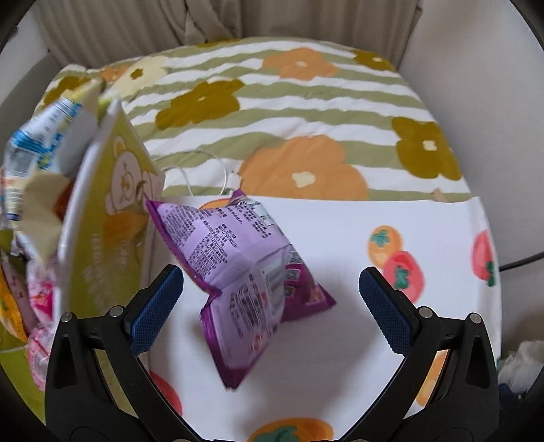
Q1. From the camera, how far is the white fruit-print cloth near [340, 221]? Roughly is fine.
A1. Approximately 218 mm.

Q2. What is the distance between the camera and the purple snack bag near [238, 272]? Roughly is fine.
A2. Depth: 106 mm.

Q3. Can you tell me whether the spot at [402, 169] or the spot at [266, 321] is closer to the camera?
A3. It's the spot at [266, 321].

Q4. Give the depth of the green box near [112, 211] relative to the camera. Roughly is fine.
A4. That's 130 mm.

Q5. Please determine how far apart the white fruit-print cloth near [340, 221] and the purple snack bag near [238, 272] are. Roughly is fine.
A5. My estimate is 147 mm.

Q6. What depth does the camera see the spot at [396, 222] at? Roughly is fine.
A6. Estimated at 217 mm.

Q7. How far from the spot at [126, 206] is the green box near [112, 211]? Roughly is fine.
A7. Just about 19 mm.

